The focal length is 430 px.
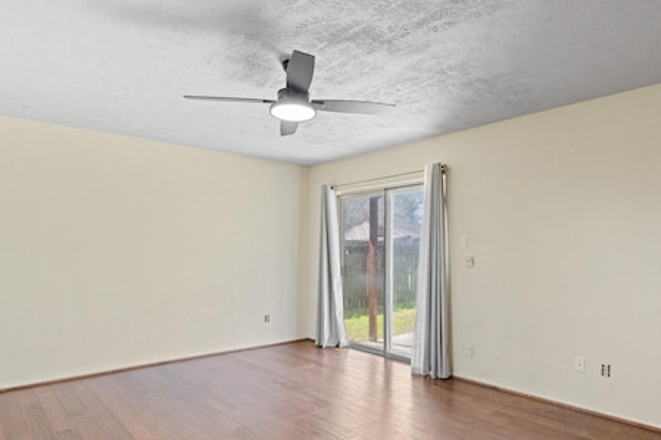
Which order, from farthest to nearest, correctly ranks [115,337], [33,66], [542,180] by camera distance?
[115,337], [542,180], [33,66]

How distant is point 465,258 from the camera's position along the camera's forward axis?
14.5ft

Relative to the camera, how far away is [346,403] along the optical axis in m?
3.65

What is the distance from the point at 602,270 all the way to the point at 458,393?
1.65 m

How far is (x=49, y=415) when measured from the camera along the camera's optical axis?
3337 millimetres

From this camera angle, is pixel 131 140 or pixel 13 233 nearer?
pixel 13 233

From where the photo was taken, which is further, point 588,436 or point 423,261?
point 423,261

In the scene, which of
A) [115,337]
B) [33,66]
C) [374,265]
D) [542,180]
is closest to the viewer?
[33,66]

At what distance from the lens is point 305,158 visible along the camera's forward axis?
230 inches

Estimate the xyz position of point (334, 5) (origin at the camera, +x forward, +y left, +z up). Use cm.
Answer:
(224, -2, 109)

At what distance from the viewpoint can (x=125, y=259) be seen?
4695 millimetres

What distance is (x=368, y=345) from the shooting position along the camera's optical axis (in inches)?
222

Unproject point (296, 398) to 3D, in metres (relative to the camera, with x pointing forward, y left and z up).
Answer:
(3.79, 0.30, -1.61)

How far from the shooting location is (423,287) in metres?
4.61

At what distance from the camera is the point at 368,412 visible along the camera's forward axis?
3.45 meters

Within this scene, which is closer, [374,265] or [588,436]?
[588,436]

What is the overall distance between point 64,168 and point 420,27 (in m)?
3.76

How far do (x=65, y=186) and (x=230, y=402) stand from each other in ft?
8.97

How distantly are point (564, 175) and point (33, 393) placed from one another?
5.15 meters

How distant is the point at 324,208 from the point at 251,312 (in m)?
1.75

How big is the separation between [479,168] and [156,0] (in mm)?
3281

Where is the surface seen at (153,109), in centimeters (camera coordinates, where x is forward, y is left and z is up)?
(385, 157, 97)

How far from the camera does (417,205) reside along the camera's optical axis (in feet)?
16.8
